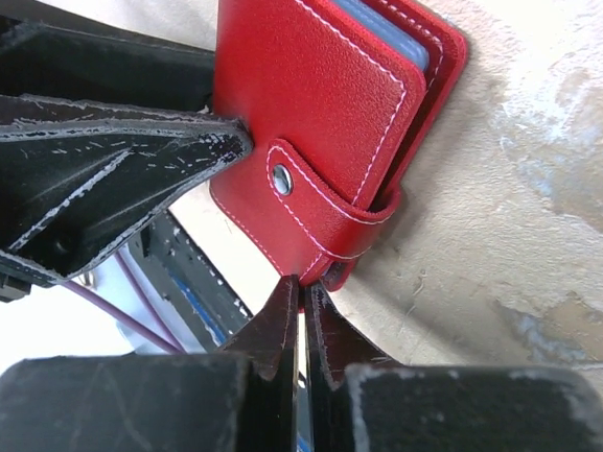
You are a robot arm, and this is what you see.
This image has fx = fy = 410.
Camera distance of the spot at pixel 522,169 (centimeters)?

I'd say 9 cm.

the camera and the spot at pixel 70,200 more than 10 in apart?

No

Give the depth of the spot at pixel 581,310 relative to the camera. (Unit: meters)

Approximately 0.09 m.

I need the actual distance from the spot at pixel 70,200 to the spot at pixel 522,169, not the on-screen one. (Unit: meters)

Close to 0.12 m.

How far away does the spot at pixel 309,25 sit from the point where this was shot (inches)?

It's roughly 4 in from the lens.

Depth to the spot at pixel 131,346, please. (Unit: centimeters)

The depth is 71 cm.

